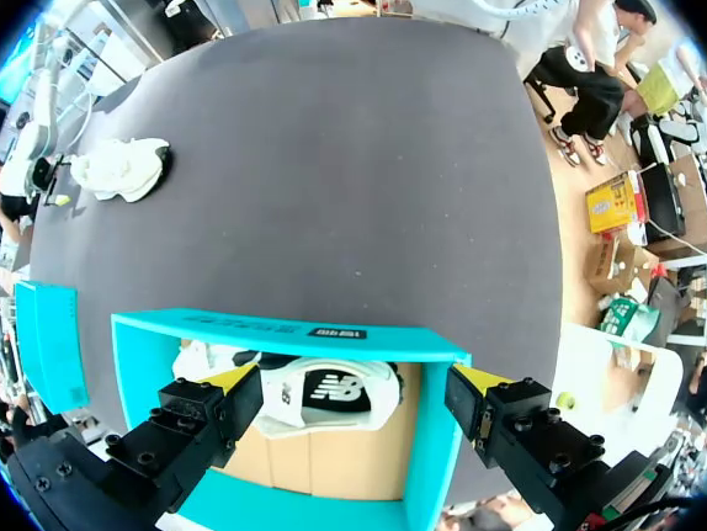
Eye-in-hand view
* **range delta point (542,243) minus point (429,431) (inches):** 3
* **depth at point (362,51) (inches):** 15
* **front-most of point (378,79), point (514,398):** point (514,398)
